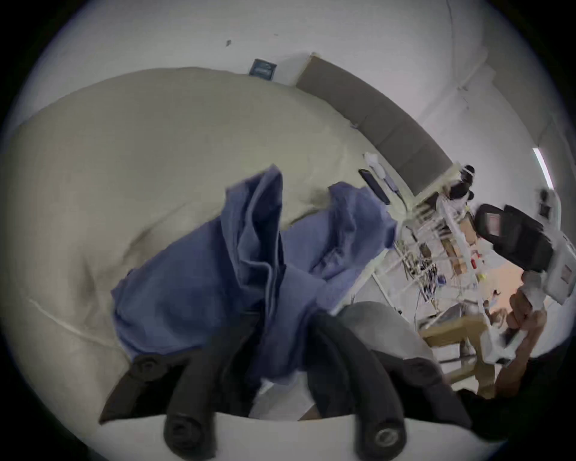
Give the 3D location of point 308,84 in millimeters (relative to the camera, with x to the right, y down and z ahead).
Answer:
(138, -1008, 881)

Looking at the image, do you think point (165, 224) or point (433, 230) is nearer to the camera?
point (165, 224)

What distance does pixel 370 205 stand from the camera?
0.827ft

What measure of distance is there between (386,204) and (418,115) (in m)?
4.02

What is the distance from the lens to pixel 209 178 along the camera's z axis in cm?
21.2

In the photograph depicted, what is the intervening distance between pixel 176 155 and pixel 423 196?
97.8 centimetres

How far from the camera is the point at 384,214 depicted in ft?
0.85

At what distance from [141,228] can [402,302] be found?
4.902ft

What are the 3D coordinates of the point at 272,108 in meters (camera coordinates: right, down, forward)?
(-0.052, -0.403, 0.463)

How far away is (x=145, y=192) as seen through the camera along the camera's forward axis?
15.4 cm

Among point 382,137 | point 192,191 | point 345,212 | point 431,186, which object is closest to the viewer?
point 192,191

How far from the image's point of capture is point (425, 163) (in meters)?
0.61

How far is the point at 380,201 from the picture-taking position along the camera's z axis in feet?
0.87

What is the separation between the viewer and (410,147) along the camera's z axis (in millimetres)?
639

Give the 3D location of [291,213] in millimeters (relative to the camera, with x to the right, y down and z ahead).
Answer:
(4, -27, 257)

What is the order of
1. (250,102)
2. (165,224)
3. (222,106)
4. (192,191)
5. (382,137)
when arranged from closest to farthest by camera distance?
(165,224) → (192,191) → (222,106) → (250,102) → (382,137)

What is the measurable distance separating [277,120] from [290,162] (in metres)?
0.20

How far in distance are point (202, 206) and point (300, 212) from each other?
14.6cm

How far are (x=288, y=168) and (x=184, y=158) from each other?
0.615ft

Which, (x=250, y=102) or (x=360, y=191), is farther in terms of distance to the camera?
(x=250, y=102)

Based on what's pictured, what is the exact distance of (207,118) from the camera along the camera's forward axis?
0.28 m

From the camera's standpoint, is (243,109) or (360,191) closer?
(360,191)

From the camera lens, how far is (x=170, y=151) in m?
0.20
